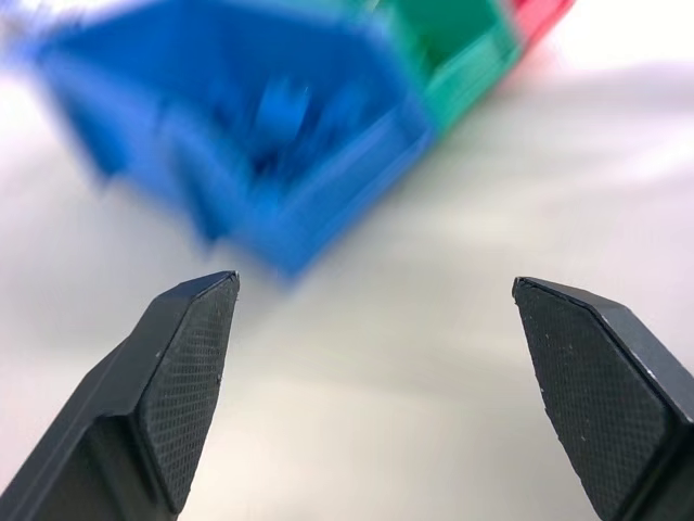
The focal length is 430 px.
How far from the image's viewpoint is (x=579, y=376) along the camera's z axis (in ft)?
0.247

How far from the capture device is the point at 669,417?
58 mm

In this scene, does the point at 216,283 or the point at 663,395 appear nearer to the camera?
the point at 663,395

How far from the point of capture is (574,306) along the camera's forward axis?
0.078 metres

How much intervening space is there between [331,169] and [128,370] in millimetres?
142

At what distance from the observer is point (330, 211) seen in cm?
19.0

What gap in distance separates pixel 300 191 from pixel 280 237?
2.1cm

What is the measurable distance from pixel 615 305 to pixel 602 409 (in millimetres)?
19

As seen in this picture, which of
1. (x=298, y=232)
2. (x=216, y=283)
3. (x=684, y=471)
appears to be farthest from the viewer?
(x=298, y=232)

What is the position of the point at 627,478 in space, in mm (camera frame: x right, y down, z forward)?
(43, 33, 64)

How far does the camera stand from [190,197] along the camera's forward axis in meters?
0.191

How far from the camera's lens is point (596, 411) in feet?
0.233

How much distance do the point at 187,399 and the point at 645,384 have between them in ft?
0.232

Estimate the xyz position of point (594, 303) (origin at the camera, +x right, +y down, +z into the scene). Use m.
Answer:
(0.044, 0.007, 0.076)

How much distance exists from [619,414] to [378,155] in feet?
0.528

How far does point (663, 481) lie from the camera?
59 mm

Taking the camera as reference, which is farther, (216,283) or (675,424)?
(216,283)

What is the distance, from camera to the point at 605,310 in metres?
0.073

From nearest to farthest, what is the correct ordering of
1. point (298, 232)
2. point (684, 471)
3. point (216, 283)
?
1. point (684, 471)
2. point (216, 283)
3. point (298, 232)

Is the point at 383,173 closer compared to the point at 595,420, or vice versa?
the point at 595,420

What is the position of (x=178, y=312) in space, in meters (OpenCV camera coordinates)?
(-0.028, 0.008, 0.072)

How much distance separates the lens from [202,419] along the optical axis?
7.7 cm

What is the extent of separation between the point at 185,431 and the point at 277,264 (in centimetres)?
12.2
